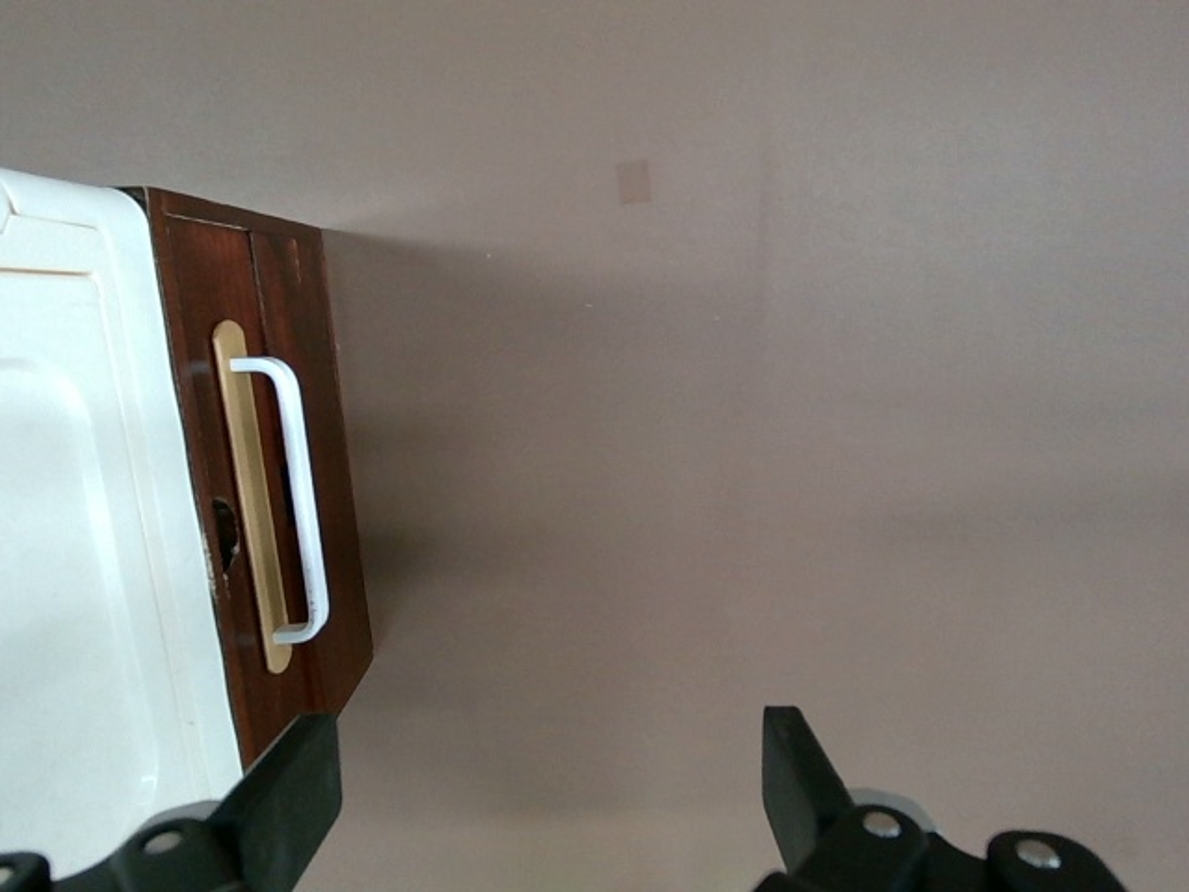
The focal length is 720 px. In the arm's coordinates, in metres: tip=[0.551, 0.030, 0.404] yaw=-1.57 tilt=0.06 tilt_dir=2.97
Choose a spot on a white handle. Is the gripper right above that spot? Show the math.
White handle: at (270, 367)
Spot straight below the gripper: (585, 409)
Gap right in the picture ≈ -0.168 m
Gap up in the picture ≈ 0.051 m
Picture right, in the arm's axes = (cos(yaw), sin(yaw)) = (cos(-1.57), sin(-1.57)) = (0.001, -1.000)
Picture up, in the arm's axes = (-sin(yaw), cos(yaw)) = (1.000, 0.001)
Move = gap right × picture right + gap up × picture up = -0.168 × (0.001, -1.000) + 0.051 × (1.000, 0.001) = (0.051, 0.168) m
New position = tip + move = (0.551, 0.030) + (0.051, 0.168) = (0.602, 0.198) m
Distance to move = √(0.051² + 0.168²) = 0.176 m
Lined up (within 0.02 m)? 0.176 ≥ 0.02, so no
